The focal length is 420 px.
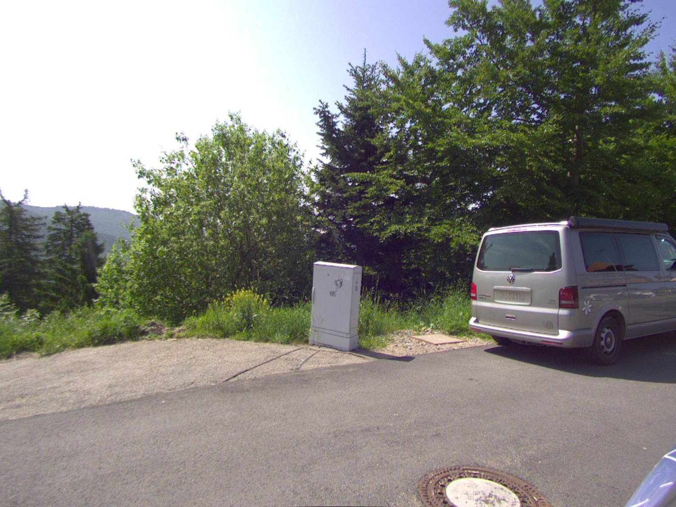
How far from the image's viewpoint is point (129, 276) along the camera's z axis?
40.0 ft

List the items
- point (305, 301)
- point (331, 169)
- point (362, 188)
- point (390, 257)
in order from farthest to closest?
point (331, 169), point (390, 257), point (362, 188), point (305, 301)

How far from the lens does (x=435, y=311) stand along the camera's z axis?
9030 millimetres

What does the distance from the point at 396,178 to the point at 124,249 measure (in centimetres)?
830

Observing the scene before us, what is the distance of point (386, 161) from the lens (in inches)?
529

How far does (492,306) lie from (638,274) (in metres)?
2.13

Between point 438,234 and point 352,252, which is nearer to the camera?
point 438,234

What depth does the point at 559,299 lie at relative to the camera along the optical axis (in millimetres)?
5540

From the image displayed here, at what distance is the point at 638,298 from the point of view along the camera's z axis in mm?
6115

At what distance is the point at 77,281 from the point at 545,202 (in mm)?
30729

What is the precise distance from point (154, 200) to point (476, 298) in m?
10.00

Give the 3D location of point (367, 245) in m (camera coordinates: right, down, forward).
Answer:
(1.11, -0.30, 15.74)

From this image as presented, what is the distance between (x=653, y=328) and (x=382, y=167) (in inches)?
332

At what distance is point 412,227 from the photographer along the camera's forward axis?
1051 centimetres

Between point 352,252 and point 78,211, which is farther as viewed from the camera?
point 78,211

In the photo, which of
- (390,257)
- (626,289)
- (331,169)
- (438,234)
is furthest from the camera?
(331,169)

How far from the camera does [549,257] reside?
579cm

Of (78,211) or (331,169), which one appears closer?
(331,169)

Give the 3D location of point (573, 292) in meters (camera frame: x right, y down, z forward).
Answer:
(3.11, 0.49, 5.51)

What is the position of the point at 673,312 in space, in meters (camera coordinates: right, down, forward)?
(5.34, 0.90, 6.64)

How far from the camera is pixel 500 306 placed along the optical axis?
6317 mm

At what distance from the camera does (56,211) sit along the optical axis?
52221 mm

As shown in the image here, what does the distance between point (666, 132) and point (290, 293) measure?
44.9 feet
